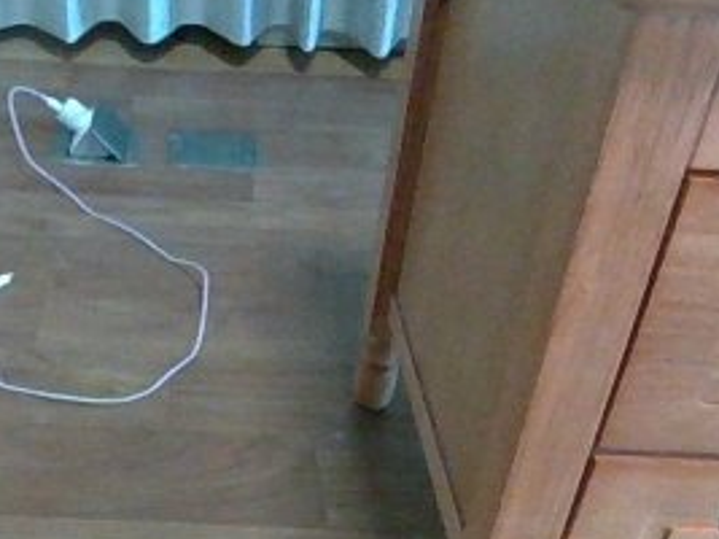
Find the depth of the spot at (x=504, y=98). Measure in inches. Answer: 23.8 in.
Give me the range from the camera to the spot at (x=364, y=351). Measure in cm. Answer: 99.0 cm.
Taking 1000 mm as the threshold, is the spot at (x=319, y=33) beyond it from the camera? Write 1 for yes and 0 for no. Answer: 1
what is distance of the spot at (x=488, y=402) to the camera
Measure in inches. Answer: 24.2 in.
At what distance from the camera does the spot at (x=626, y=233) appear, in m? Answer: 0.480 m.
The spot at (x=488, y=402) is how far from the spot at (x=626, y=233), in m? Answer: 0.167 m.
